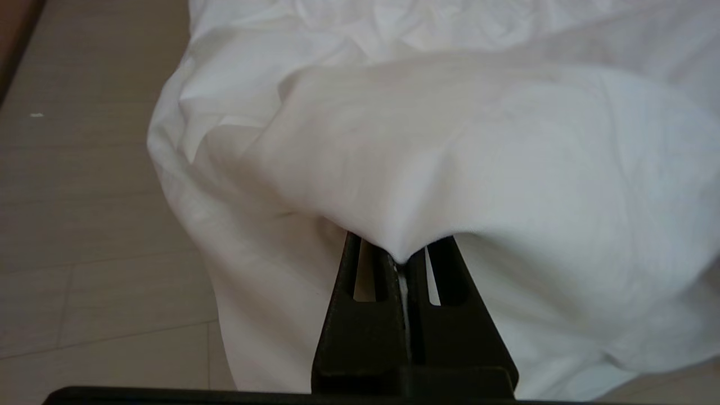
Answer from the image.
For the point at 7,277 and the point at 106,217, which is farther from the camera? Answer in a sentence.
The point at 106,217 is farther.
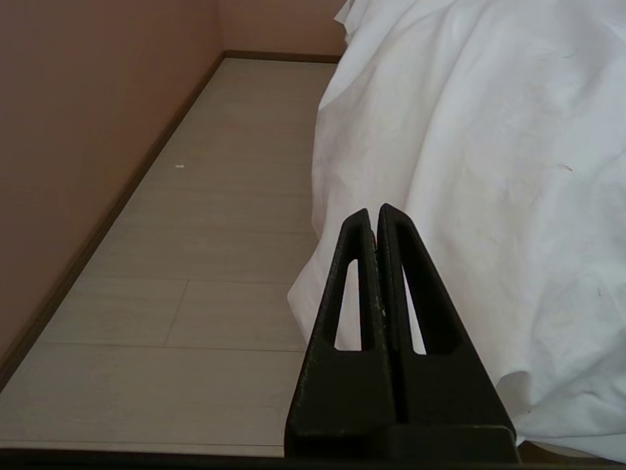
For the point at 452,78 and the point at 501,318, which is farther from the camera? Answer in a sentence.
The point at 452,78 is farther.
